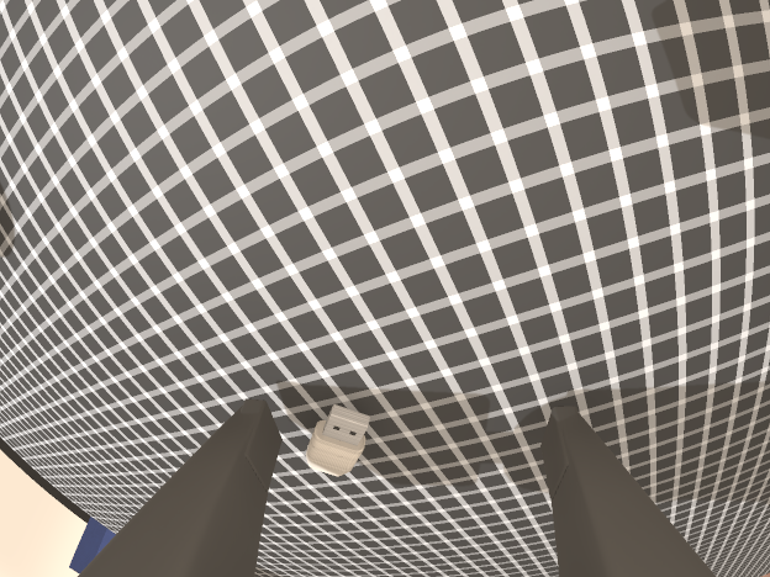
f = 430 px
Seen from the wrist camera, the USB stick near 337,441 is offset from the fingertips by 0.9 in left.
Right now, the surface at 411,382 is 0.5 in from the gripper tips.
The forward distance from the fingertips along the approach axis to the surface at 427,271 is 0.3 in.
